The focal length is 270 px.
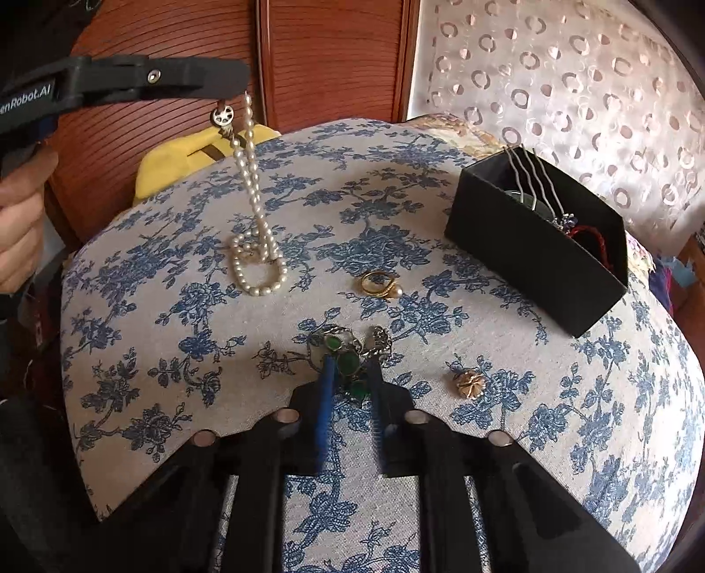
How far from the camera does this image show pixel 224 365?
0.129 meters

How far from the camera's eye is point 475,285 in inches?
6.42

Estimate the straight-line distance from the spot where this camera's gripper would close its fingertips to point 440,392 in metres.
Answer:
0.045

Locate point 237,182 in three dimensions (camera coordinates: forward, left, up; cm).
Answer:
(23.7, 11.3, 11.5)

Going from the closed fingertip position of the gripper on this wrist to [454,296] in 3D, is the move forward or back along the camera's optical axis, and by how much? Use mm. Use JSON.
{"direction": "forward", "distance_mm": 28}

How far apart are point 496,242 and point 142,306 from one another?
9.54 inches

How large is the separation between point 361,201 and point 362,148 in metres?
0.118

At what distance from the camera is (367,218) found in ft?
0.653

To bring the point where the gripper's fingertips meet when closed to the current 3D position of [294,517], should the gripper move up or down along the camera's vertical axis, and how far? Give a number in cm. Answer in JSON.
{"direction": "down", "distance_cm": 5.8}

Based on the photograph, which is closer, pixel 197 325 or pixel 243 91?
pixel 243 91

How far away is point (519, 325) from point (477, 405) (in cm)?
6.2

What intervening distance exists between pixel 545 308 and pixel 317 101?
3.275 ft

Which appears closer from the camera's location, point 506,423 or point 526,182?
point 506,423

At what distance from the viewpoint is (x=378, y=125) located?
33.9 cm

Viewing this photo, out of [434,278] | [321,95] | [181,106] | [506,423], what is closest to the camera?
[506,423]

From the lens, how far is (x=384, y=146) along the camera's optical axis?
288 millimetres

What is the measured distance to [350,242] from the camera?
184mm

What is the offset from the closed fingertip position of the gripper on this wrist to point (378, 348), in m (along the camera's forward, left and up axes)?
(0.005, -0.012, 0.011)

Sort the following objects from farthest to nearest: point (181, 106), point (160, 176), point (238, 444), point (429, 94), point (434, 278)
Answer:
point (429, 94)
point (181, 106)
point (160, 176)
point (434, 278)
point (238, 444)

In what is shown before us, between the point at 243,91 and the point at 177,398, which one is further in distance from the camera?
the point at 177,398

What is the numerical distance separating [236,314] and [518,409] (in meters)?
0.166

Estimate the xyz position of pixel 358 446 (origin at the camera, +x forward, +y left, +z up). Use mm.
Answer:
(108, -3, -66)

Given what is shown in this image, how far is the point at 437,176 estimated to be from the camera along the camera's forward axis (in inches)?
9.69

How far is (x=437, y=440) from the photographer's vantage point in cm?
6.6

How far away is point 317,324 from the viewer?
0.145m

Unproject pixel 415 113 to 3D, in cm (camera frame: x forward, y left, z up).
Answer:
(188.3, -54.7, 156.8)

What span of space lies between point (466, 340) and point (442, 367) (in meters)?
0.023
